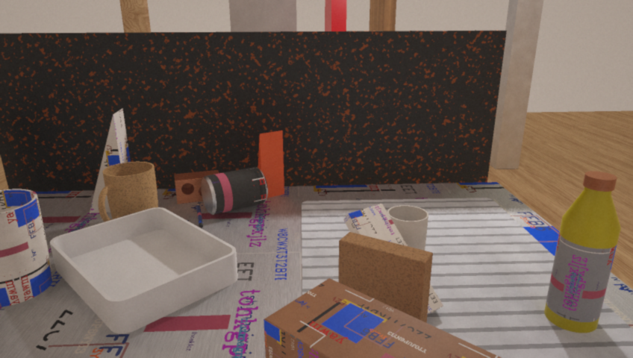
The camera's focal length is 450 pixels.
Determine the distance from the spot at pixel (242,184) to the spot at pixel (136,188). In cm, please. 18.4 cm.
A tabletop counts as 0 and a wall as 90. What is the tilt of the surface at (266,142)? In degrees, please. 90 degrees.
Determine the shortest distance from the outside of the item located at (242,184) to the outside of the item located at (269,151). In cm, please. 0.8 cm.
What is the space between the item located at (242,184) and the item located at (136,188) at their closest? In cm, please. 8.2 cm.
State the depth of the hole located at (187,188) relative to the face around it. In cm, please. 4.0 cm.
